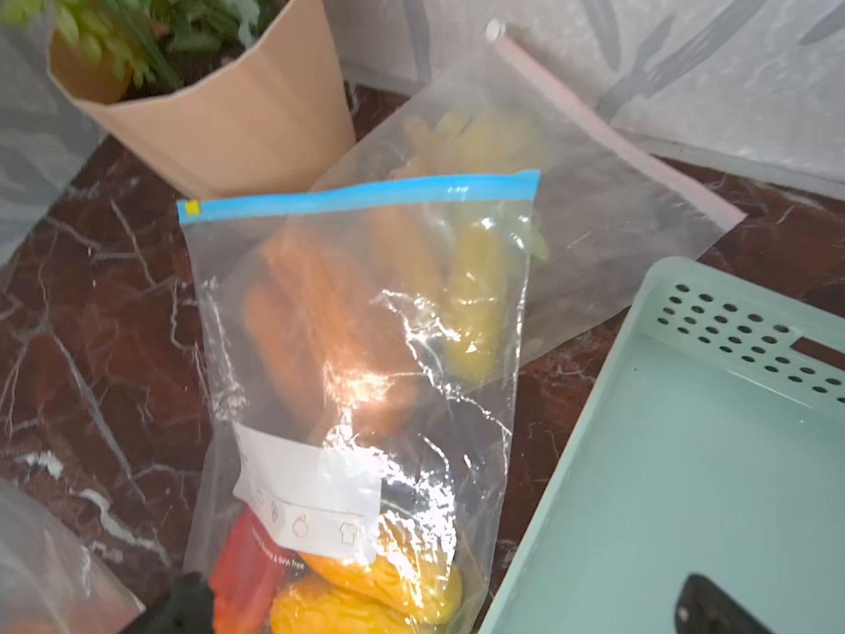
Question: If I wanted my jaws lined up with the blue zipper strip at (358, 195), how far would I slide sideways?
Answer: Taken left-right from the claw, the blue zipper strip at (358, 195) is located 1.9 in to the left.

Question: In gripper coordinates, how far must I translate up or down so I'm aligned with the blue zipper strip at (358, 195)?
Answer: The TCP, moving up or down in the gripper's frame to center on the blue zipper strip at (358, 195), needs to go 1.3 in up.

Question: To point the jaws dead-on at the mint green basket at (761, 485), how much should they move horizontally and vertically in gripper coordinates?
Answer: In the gripper's frame, pointing the fingers straight at the mint green basket at (761, 485) calls for a shift of 8.4 in to the right and 5.5 in down.

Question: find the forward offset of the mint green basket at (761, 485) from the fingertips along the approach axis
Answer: Only counting the approach direction, the mint green basket at (761, 485) is forward of the fingertip plane by 6.9 in.

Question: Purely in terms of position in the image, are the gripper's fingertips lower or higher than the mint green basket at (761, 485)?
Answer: The gripper's fingertips are lower in the image.

